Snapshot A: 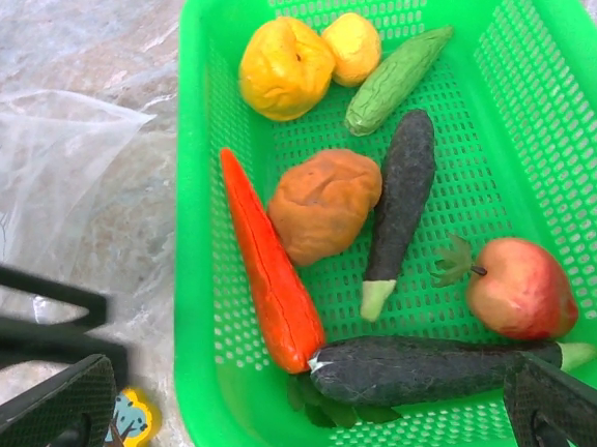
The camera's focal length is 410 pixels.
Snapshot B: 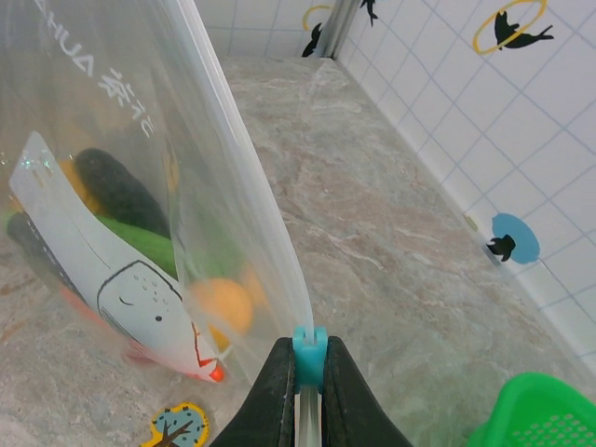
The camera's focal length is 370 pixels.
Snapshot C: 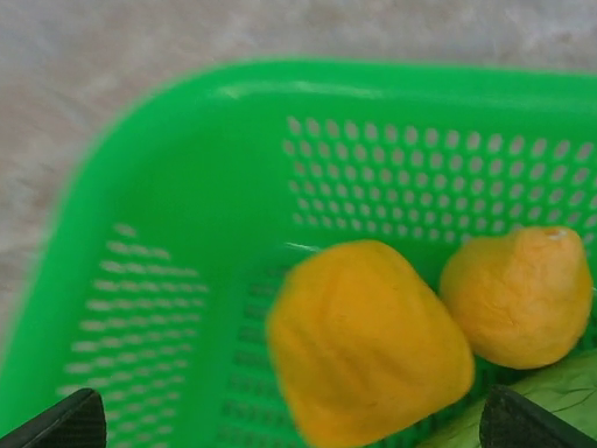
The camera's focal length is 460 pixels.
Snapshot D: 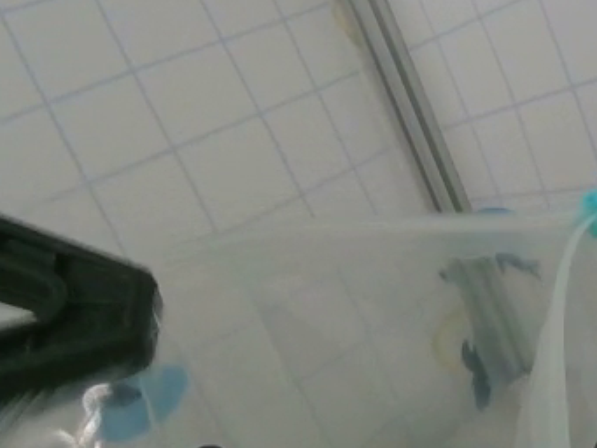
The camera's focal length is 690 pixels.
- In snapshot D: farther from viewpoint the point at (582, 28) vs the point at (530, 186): The point at (530, 186).
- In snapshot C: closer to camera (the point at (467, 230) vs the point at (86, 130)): The point at (467, 230).
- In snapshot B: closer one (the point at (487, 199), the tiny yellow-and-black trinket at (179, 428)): The tiny yellow-and-black trinket at (179, 428).
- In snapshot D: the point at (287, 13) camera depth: 68.8 cm.
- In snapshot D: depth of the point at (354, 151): 71.5 cm.
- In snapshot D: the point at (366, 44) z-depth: 71.6 cm.
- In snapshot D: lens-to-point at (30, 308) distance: 12.3 cm.
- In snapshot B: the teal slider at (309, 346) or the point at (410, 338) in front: The teal slider at (309, 346).
